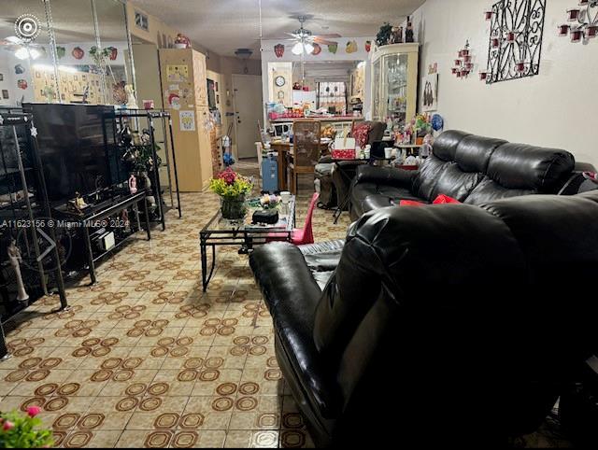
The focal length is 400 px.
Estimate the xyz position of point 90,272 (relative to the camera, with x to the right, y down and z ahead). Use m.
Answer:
(-1.58, 0.36, 3.06)

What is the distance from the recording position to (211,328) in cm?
242

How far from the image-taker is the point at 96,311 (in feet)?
8.79

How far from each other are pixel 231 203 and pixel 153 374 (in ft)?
4.34

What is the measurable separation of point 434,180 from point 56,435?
3.27 meters

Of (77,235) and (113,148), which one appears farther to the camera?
(113,148)

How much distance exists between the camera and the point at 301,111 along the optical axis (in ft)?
27.5

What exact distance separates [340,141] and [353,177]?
62 cm

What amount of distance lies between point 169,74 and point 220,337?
4.86 m

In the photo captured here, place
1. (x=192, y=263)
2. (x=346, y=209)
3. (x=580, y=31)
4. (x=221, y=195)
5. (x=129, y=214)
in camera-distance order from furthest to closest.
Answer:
(x=346, y=209), (x=129, y=214), (x=192, y=263), (x=221, y=195), (x=580, y=31)

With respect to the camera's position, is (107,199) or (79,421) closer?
(79,421)

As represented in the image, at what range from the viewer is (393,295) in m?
0.78

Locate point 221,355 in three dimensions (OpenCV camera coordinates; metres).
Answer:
(-0.41, 0.69, 2.15)

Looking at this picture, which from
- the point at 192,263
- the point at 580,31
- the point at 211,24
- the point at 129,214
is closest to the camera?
the point at 580,31

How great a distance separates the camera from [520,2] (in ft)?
9.41

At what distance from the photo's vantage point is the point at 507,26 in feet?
10.1

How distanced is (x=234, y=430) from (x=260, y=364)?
462 millimetres

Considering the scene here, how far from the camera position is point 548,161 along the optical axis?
220 centimetres

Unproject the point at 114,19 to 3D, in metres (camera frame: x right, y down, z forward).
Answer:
(-2.20, -2.45, 4.80)

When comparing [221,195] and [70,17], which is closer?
[221,195]

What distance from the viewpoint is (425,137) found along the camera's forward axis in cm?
474

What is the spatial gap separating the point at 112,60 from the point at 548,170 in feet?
15.0

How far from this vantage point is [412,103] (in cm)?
561
